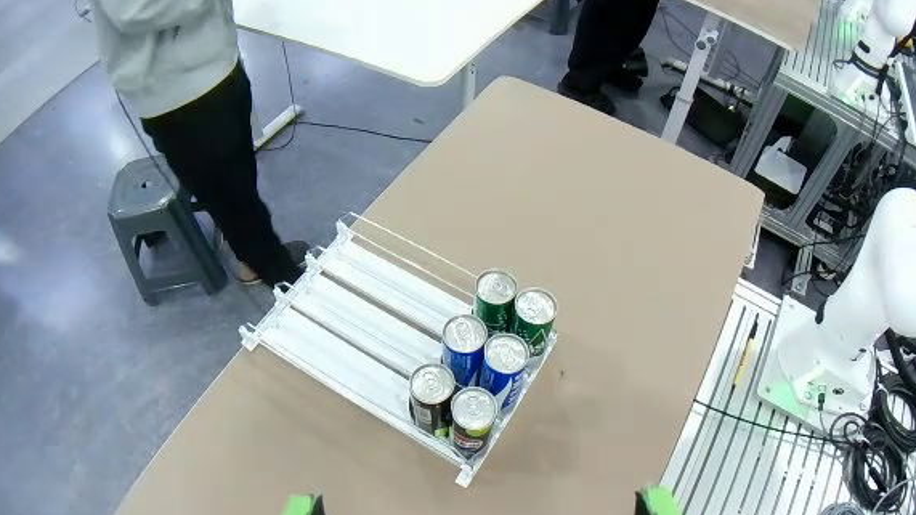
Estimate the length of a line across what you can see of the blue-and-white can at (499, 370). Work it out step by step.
Real size ≈ 4.7 cm
Endpoints: (483, 368), (524, 375)
Size in pixels = sqrt((524 - 483)^2 + (375 - 368)^2) = 42 px
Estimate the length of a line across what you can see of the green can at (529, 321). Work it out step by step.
Real size ≈ 4.9 cm
Endpoints: (514, 317), (553, 327)
Size in pixels = sqrt((553 - 514)^2 + (327 - 317)^2) = 40 px
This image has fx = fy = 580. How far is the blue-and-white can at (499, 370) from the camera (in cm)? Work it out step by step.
Depth = focal length * real size / size in pixels = 580 * 4.7 / 42 = 64.9 cm
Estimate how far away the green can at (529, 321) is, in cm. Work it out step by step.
Depth = focal length * real size / size in pixels = 580 * 4.9 / 40 = 71.0 cm
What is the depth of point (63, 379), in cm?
162.8
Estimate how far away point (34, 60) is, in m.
2.529
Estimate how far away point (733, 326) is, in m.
1.027
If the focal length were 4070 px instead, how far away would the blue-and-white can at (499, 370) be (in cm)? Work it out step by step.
Depth = focal length * real size / size in pixels = 4070 * 4.7 / 42 = 455.5 cm
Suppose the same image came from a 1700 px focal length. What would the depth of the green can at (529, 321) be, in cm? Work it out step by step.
Depth = focal length * real size / size in pixels = 1700 * 4.9 / 40 = 208.2 cm
